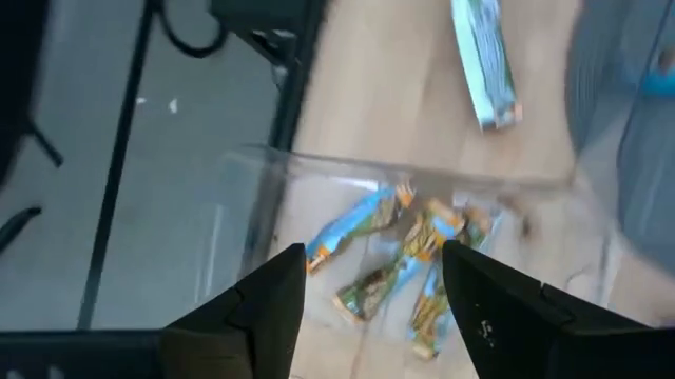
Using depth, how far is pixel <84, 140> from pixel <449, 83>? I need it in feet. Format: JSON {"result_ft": 5.7}
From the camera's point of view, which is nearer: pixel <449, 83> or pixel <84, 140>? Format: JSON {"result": "pixel <449, 83>"}
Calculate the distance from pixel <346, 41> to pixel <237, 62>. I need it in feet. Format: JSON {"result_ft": 3.6}
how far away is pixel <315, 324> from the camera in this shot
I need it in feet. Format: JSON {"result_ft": 1.1}
